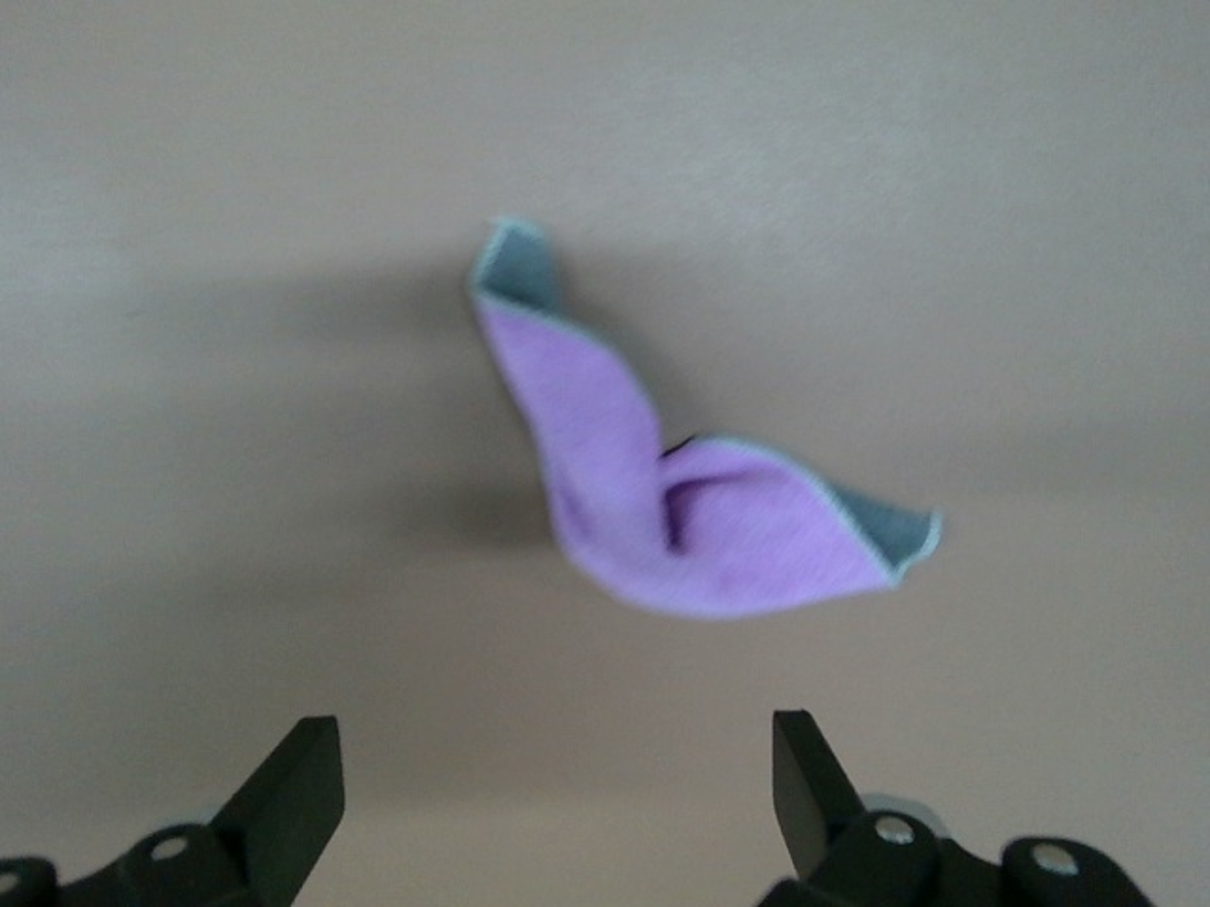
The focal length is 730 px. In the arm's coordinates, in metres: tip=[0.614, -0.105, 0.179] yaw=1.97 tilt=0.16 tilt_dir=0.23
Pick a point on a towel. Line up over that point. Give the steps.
Towel: at (662, 513)
Spot straight below the gripper: (589, 501)
Error right in the picture ≈ 0.032 m
Error up in the picture ≈ -0.012 m
Picture right, in the arm's axes = (cos(yaw), sin(yaw)) = (cos(1.97), sin(1.97)) = (-0.389, 0.921)
Picture up, in the arm's axes = (-sin(yaw), cos(yaw)) = (-0.921, -0.389)
Move = error right × picture right + error up × picture up = 0.032 × (-0.389, 0.921) + (-0.012) × (-0.921, -0.389) = (-0.001, 0.034) m
Target = tip + move = (0.614, -0.105) + (-0.001, 0.034) = (0.613, -0.071) m
Distance to move = √((-0.001)² + 0.034²) = 0.034 m
Lined up to begin with (within 0.02 m)? 0.034 ≥ 0.02, so no
